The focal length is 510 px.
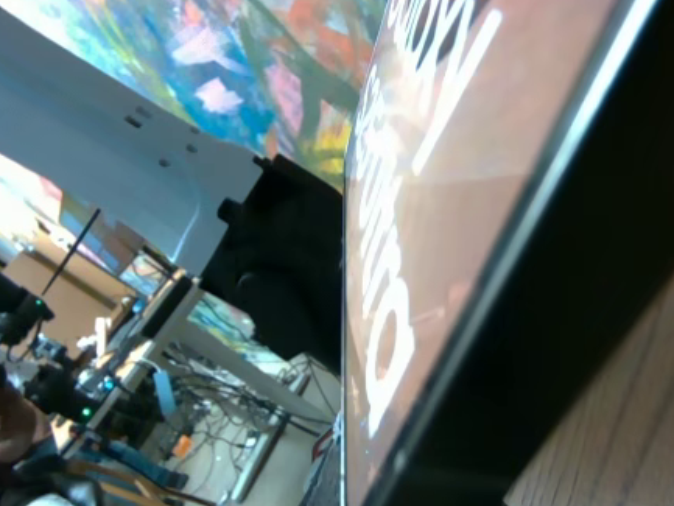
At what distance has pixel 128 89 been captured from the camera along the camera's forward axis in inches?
10.84

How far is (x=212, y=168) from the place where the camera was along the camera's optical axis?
27.7 cm

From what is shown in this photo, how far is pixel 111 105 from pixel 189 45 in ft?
3.210

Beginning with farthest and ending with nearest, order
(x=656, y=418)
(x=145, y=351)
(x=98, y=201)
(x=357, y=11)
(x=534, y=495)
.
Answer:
(x=145, y=351)
(x=357, y=11)
(x=98, y=201)
(x=534, y=495)
(x=656, y=418)

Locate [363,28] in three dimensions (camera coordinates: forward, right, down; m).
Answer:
(0.878, 0.048, -0.390)

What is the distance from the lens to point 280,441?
2.188m

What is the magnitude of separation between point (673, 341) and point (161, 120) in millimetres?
275

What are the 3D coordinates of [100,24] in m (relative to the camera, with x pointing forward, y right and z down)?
(1.243, -0.557, -0.543)

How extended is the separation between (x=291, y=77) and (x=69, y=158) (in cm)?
86.5

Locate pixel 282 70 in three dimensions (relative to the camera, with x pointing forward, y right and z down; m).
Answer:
(1.058, -0.110, -0.377)

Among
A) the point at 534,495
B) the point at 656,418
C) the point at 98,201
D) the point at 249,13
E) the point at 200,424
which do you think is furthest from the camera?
the point at 200,424

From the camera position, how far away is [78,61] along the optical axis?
0.878 feet

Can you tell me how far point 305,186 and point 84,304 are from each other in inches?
134.05

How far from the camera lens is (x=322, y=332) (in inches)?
11.40

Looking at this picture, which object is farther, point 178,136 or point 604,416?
point 178,136

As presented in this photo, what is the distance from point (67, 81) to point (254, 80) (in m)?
0.915

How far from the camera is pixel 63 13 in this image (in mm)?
1290

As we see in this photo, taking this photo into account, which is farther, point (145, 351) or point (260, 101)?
point (145, 351)

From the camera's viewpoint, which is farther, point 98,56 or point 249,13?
point 98,56

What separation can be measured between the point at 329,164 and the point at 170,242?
98.2 cm

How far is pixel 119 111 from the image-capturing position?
0.869 ft

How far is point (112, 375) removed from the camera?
1.330 metres

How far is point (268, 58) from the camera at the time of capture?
1.050 meters
